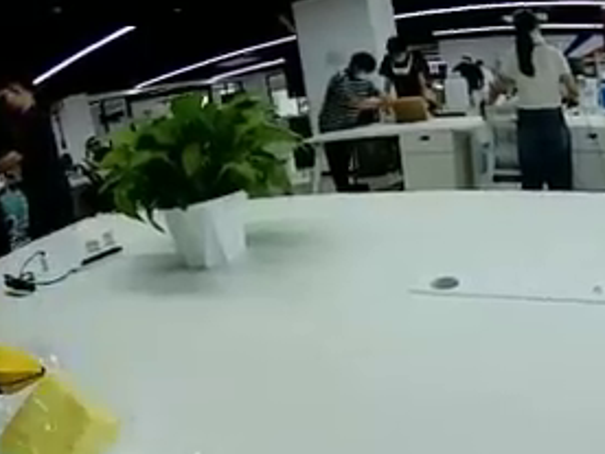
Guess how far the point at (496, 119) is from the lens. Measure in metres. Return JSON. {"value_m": 2.895}
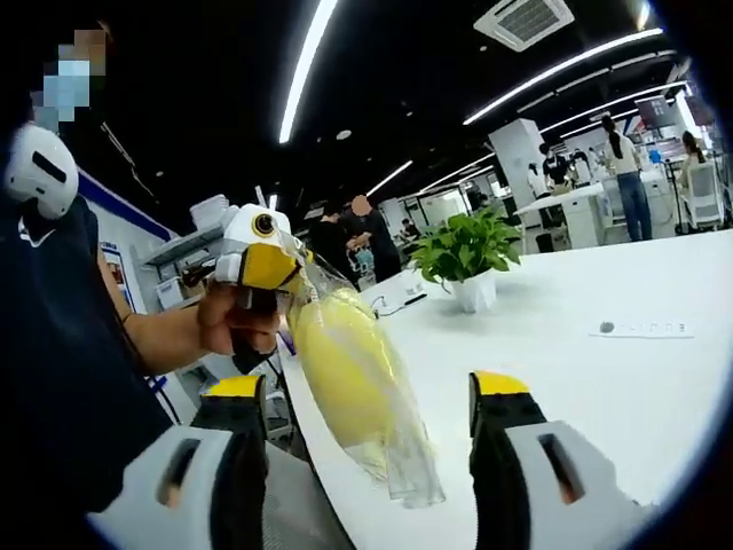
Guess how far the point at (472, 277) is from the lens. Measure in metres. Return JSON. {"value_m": 0.673}
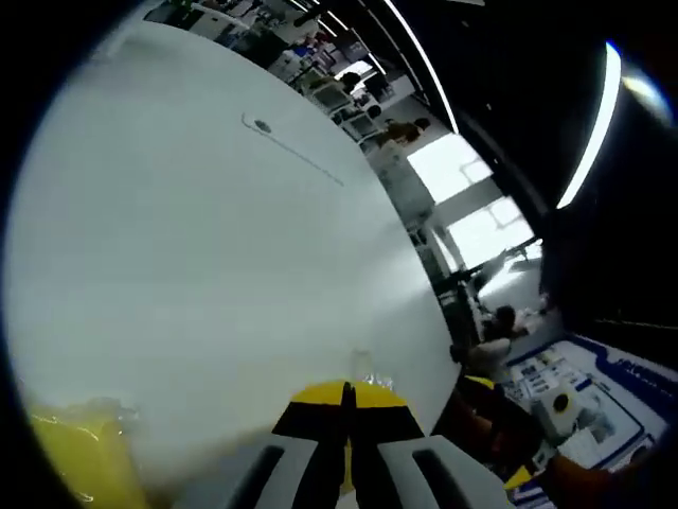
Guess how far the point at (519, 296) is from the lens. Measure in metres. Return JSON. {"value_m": 3.403}
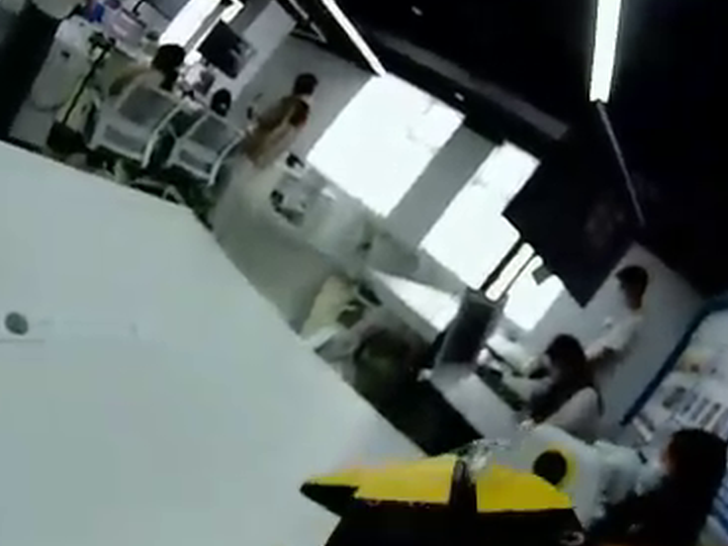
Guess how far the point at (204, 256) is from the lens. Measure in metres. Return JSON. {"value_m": 1.039}
